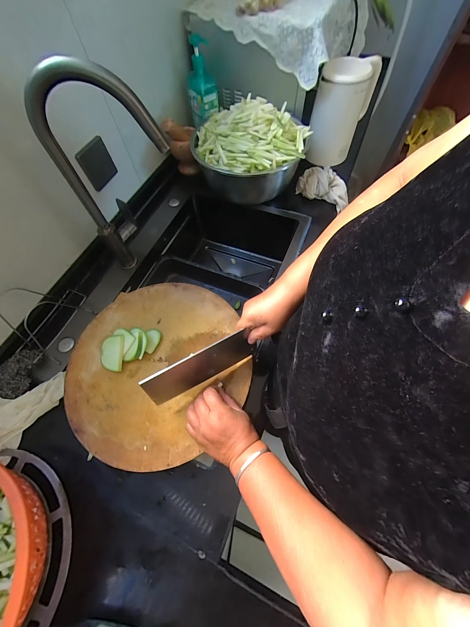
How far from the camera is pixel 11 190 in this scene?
44.6cm

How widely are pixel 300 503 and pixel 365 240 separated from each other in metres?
0.286

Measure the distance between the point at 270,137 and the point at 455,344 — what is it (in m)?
0.630

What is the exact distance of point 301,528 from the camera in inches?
9.94

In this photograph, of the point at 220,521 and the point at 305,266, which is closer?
the point at 305,266

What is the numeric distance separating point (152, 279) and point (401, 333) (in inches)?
27.33

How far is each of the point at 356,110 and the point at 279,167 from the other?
246 mm

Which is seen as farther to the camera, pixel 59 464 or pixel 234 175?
pixel 234 175

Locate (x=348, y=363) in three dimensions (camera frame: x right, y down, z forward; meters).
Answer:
(0.081, 0.036, 0.171)

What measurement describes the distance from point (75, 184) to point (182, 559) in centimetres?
64.5

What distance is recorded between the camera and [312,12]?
476 mm

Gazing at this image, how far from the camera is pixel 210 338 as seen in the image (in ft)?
1.588

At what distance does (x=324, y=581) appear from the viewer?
0.710 feet

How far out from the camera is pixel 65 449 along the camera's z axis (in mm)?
456

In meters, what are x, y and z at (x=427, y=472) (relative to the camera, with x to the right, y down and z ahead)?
(0.095, 0.078, 0.119)

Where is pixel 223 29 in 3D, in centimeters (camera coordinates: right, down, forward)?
(-2.3, -59.6, 50.6)

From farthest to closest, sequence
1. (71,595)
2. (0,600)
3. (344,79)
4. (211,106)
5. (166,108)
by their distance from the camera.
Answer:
(166,108)
(211,106)
(344,79)
(71,595)
(0,600)

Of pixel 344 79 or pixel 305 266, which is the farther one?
pixel 344 79

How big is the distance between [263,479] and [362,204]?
0.382 m

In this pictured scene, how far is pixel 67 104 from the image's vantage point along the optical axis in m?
0.477

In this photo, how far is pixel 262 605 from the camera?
1.144 feet

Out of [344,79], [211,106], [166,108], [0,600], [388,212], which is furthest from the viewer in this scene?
[166,108]

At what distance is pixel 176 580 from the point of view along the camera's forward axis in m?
0.367
